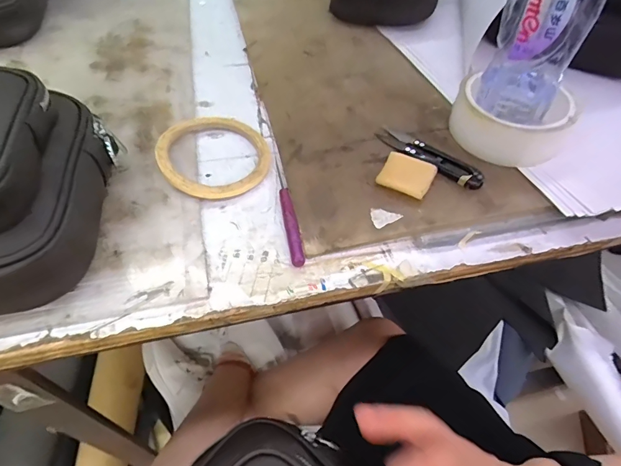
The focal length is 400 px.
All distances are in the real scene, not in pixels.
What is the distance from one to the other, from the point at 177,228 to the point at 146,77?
20.7 centimetres

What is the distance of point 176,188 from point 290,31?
266 millimetres

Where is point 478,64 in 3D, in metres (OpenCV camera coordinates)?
(0.160, -0.161, 0.384)

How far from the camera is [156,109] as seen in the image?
1.250ft

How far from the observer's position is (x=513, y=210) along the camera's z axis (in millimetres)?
310

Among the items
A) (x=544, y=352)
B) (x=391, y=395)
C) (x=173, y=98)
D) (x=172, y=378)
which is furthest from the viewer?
(x=544, y=352)

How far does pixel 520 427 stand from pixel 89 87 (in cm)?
122.8

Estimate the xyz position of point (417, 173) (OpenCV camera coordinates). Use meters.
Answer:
(0.083, -0.046, 0.313)

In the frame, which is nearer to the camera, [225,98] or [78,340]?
[78,340]

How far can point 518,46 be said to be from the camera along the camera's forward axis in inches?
11.10

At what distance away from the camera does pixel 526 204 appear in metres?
0.315

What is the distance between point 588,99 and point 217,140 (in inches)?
16.75

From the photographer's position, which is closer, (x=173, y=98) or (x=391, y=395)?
(x=173, y=98)

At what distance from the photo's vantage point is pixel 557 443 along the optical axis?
1009mm

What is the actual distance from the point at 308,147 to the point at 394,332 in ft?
0.976

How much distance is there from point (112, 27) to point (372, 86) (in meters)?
0.323

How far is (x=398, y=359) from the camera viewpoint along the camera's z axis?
527 mm

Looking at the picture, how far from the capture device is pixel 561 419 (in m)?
1.008

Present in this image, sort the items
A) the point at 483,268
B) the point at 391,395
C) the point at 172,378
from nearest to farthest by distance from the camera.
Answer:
the point at 483,268
the point at 391,395
the point at 172,378

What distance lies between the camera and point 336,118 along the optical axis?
0.370 metres

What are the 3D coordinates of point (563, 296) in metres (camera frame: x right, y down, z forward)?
(0.558, 0.140, 0.888)

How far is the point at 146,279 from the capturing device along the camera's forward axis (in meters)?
0.269

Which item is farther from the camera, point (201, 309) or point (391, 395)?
point (391, 395)
